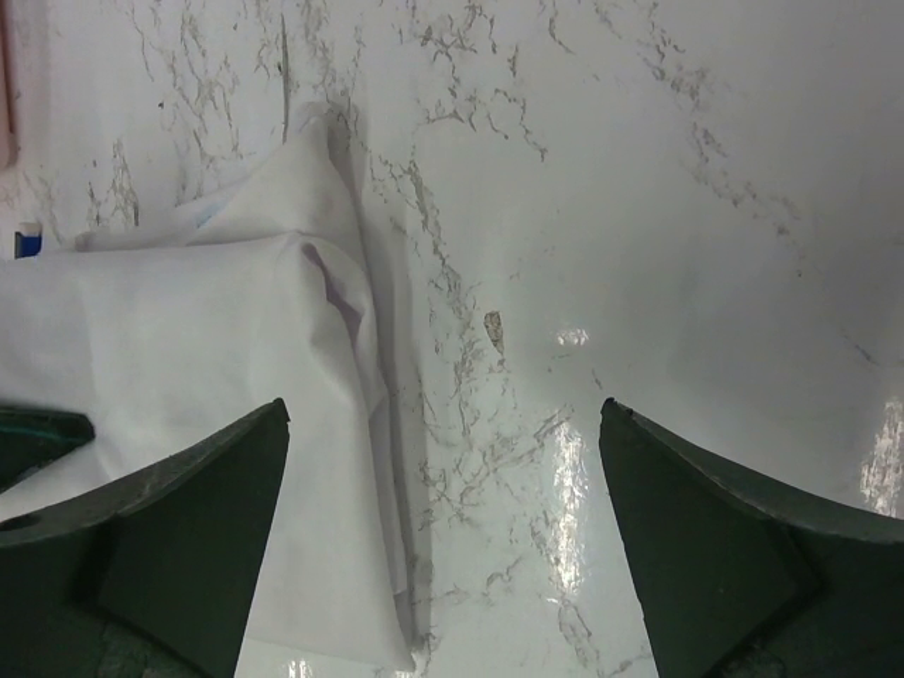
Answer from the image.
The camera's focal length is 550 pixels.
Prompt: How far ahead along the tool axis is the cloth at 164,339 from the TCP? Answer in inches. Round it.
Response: 3 inches

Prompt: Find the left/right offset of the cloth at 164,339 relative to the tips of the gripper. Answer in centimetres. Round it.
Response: 13 centimetres to the left

